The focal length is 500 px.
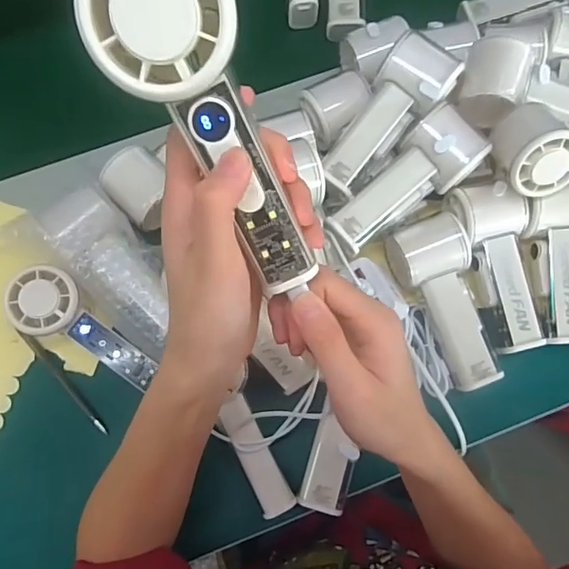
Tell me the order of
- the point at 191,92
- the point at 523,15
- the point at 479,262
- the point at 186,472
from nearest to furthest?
the point at 191,92 → the point at 186,472 → the point at 479,262 → the point at 523,15

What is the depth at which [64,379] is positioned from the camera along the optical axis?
0.447 m

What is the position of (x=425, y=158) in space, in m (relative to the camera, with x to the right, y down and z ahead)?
(0.119, -0.106, 0.431)

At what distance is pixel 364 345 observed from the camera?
0.256 meters

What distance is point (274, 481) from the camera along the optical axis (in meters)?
0.396

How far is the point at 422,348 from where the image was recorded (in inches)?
17.70

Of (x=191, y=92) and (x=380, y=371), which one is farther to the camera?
(x=380, y=371)

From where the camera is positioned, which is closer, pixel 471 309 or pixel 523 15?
pixel 471 309

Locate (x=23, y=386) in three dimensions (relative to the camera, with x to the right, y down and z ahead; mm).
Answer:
(-235, 92, 451)

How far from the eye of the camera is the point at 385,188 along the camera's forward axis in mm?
429

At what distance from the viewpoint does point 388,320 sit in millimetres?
252

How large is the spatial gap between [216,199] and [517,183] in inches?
11.91

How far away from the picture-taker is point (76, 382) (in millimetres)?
448

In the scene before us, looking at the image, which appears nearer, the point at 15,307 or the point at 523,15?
the point at 15,307

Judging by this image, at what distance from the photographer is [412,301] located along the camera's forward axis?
0.464 metres

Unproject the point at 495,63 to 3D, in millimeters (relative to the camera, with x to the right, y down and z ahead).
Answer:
(178, -185, 436)

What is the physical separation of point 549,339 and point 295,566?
0.938 ft

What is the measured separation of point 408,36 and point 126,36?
318mm

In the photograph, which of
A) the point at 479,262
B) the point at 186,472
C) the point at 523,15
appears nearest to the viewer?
the point at 186,472

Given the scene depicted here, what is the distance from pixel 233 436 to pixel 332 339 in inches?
7.31

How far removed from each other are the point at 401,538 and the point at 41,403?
14.29 inches

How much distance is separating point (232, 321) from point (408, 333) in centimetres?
25.3

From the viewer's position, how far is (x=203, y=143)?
0.217 m
